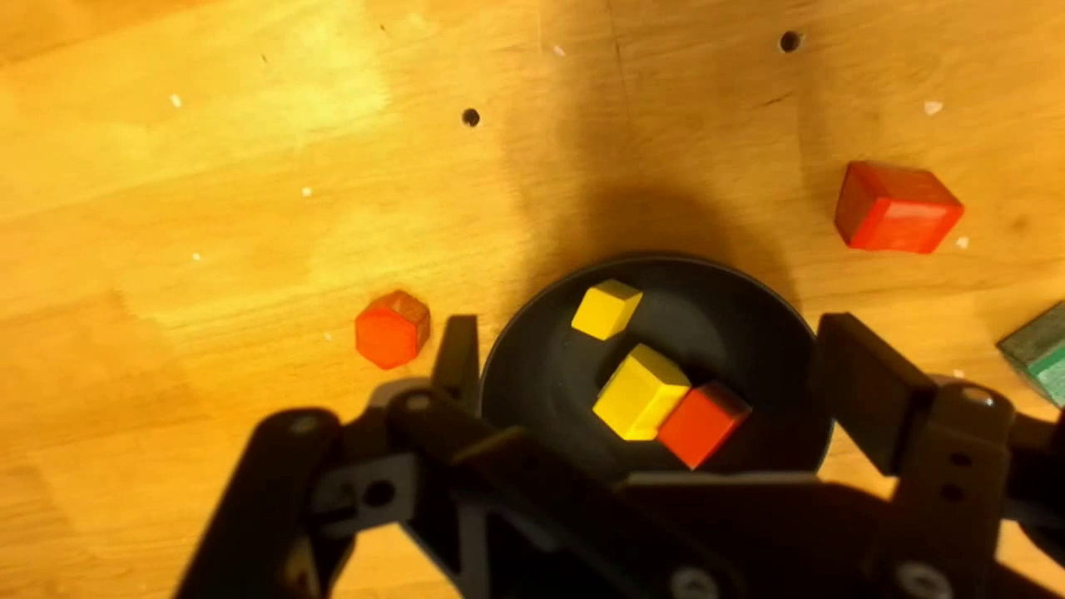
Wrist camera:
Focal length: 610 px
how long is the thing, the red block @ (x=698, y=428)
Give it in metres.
It measures roughly 0.046 metres.
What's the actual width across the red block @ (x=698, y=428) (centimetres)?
About 3.0 centimetres across.
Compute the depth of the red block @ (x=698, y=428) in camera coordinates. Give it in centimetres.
I'd say 31.7 centimetres.
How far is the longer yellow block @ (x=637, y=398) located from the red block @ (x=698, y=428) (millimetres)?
My estimate is 35 millimetres.
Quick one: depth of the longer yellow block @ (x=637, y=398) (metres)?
Estimated at 0.318 metres.
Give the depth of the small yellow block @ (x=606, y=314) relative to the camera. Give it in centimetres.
Roughly 31.3 centimetres from the viewpoint.
